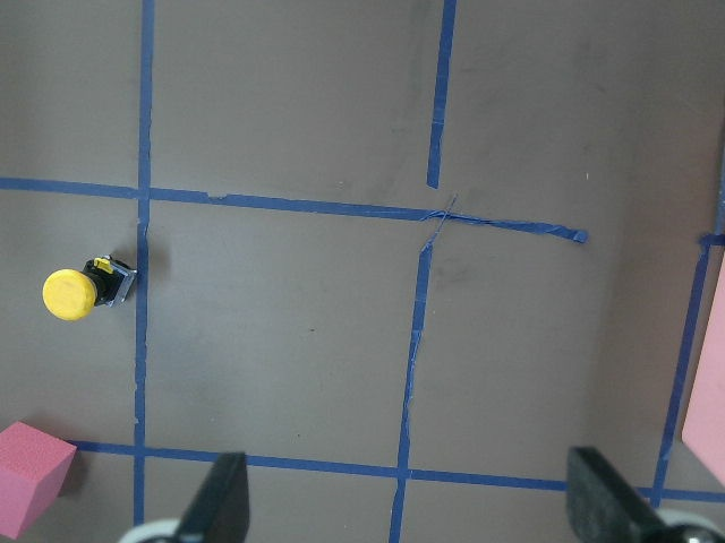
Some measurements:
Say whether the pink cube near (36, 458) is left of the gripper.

Yes

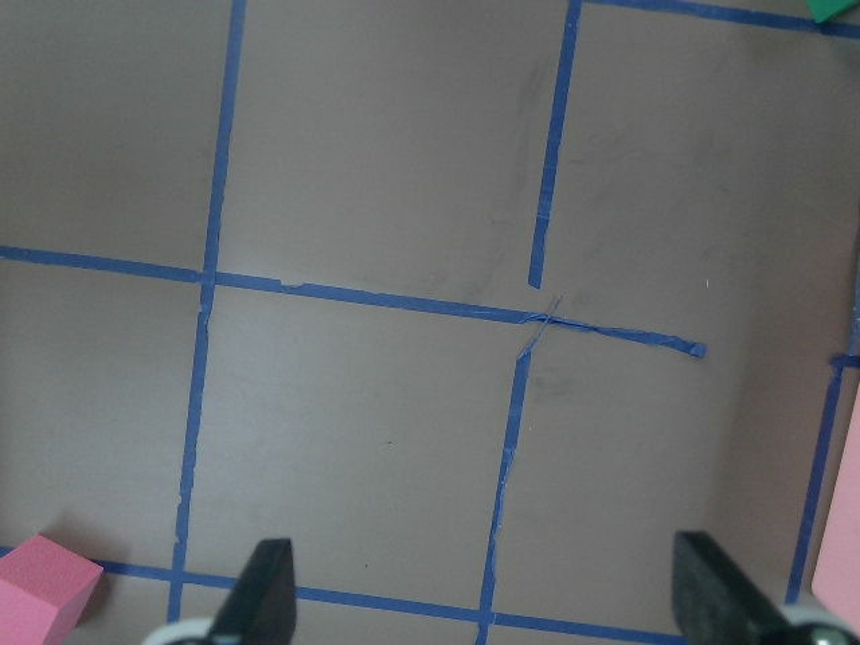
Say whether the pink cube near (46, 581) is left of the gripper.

Yes

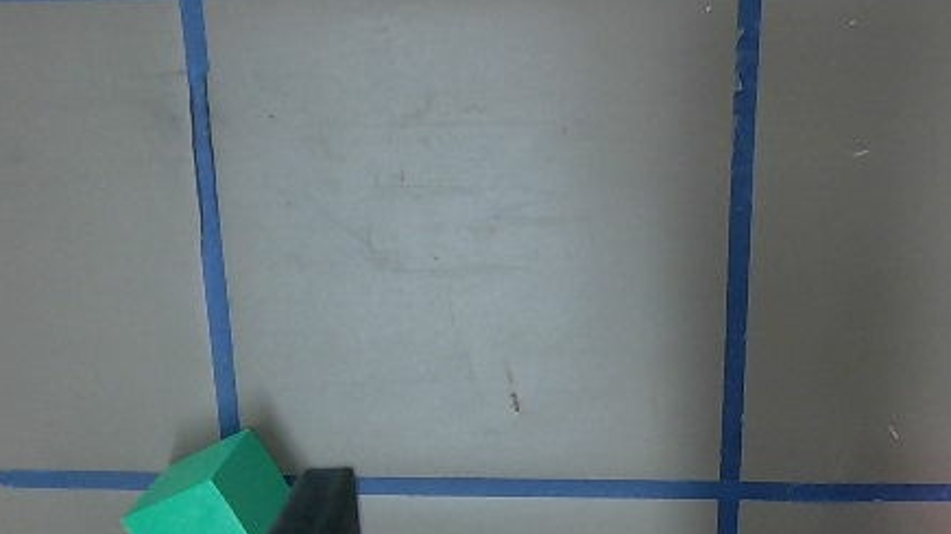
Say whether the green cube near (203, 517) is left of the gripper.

Yes

